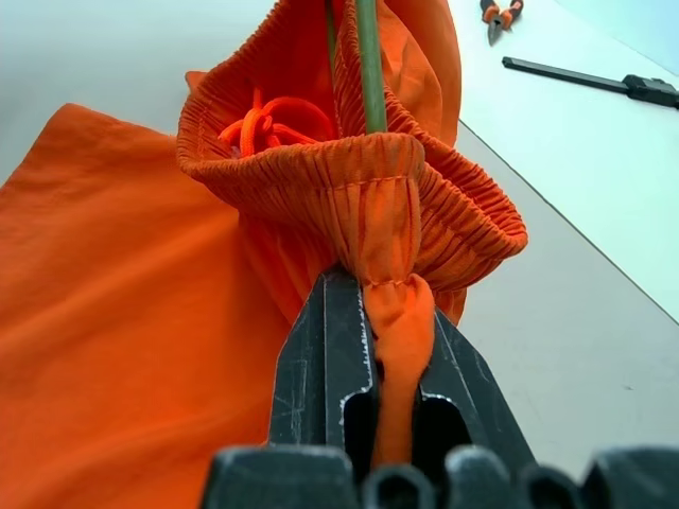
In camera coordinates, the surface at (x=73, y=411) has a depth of 16.8 centimeters.
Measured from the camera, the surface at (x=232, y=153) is 14.0 centimeters away.
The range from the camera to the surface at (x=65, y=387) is 17.3 centimeters.
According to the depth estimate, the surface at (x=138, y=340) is 19.2 centimeters from the camera.
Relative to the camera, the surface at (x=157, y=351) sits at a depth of 19.1 centimeters.
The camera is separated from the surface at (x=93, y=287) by 20.0 centimeters.
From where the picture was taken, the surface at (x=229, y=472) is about 4.6 centimeters away.
